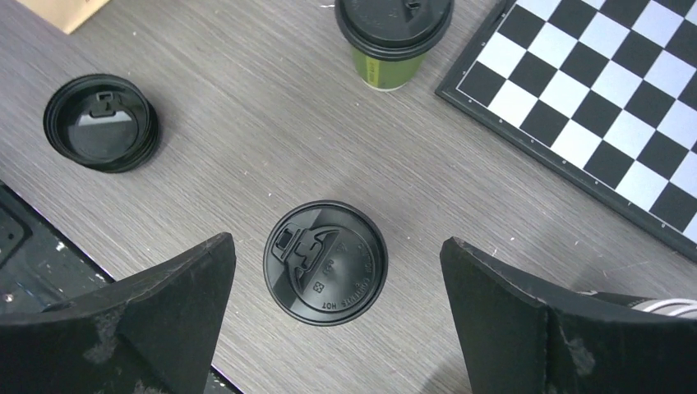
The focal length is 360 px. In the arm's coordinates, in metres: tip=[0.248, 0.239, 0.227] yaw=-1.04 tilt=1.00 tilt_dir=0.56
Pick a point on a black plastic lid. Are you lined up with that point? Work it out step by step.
Black plastic lid: at (393, 29)
Spot straight below the gripper: (345, 245)
Gap right in the image: about 0.036 m
Gap up in the image: about 0.155 m
Image right, in the arm's axes = (cos(yaw), sin(yaw)) = (cos(-1.04), sin(-1.04)) = (0.506, -0.862)
Image up, in the arm's axes = (-sin(yaw), cos(yaw)) = (0.862, 0.506)
Move = gap right * image right + gap up * image up = 0.036 * (0.506, -0.862) + 0.155 * (0.862, 0.506) = (0.152, 0.047) m
Goal = tip + move = (0.248, 0.239) + (0.152, 0.047) = (0.400, 0.286) m
Length of the move = sqrt(0.152^2 + 0.047^2) = 0.159 m
Lined up (within 0.02 m)? 0.159 >= 0.02, so no
